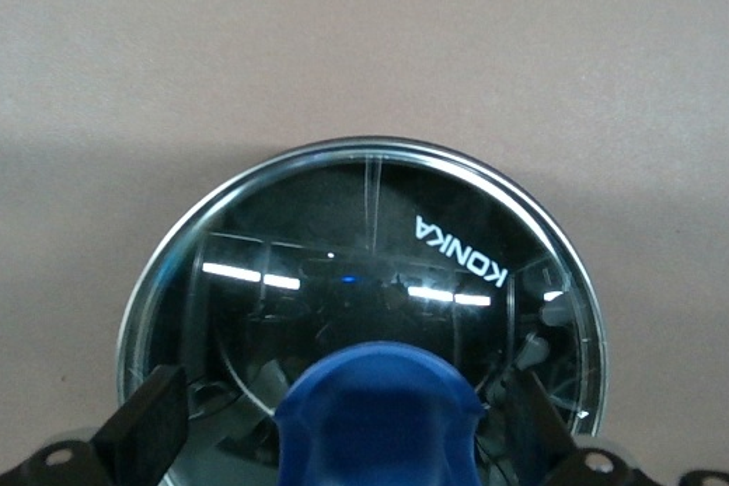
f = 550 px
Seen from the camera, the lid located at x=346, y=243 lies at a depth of 0.192 meters.
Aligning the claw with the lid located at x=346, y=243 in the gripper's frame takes 0.002 meters to the left and 0.043 meters up.
